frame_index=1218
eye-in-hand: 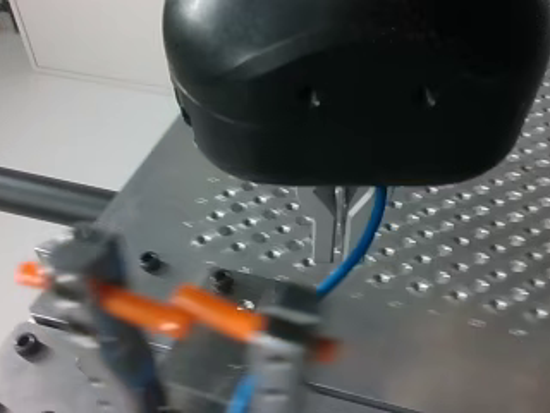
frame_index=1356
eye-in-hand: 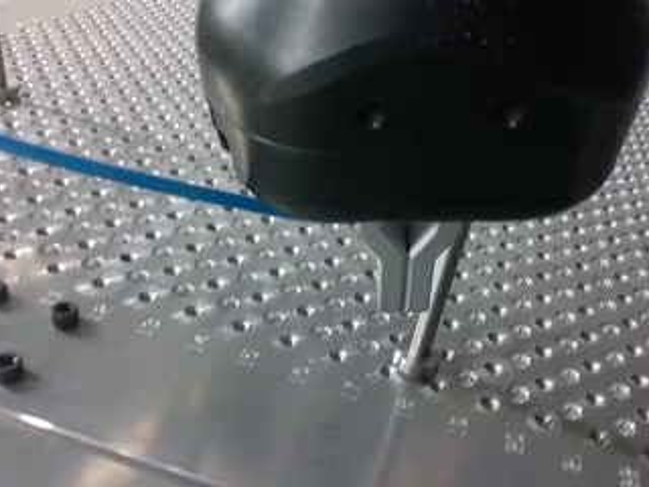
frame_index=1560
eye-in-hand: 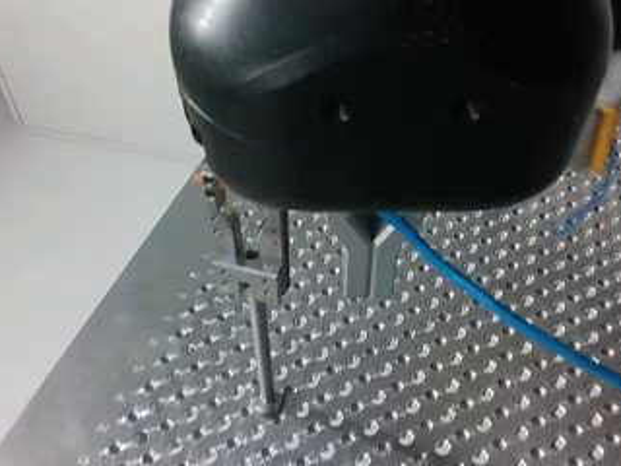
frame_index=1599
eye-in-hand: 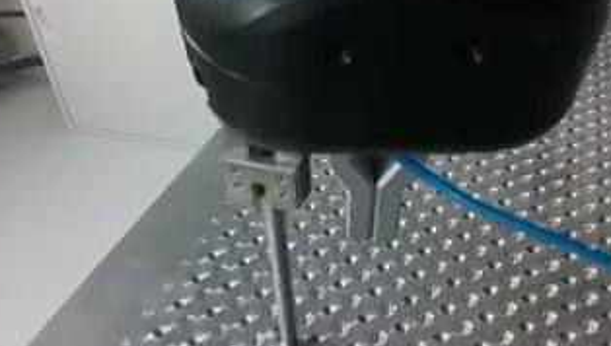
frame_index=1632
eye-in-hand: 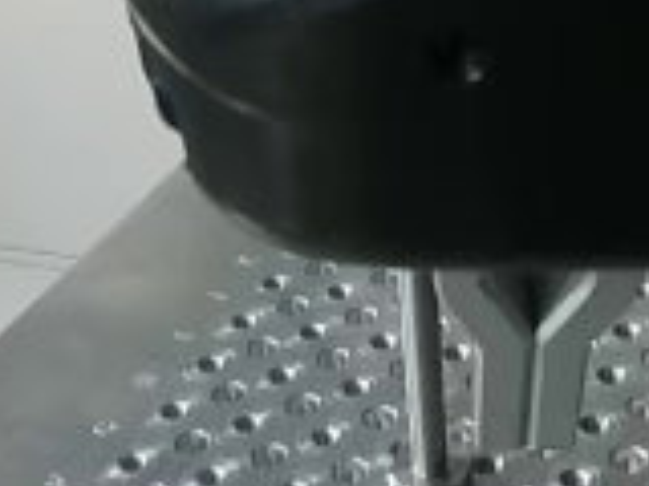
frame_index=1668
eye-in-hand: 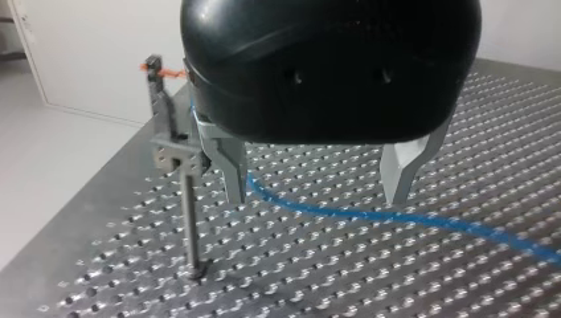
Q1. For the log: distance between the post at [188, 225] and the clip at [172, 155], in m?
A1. Around 0.065 m

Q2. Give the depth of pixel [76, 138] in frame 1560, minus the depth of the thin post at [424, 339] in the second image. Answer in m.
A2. 1.470 m

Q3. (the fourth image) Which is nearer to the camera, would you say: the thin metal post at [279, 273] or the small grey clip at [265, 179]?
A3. The small grey clip

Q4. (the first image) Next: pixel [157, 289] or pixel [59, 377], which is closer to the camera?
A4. Pixel [59, 377]

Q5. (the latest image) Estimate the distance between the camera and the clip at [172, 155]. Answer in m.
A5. Around 0.229 m

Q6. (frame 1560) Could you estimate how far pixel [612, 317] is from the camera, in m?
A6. Around 0.382 m

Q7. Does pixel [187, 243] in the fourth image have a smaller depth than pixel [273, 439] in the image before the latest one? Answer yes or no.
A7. No

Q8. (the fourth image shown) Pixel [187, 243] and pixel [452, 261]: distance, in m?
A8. Around 0.161 m

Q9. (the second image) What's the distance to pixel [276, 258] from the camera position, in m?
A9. Around 0.286 m

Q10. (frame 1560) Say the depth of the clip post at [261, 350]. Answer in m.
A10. Around 0.299 m

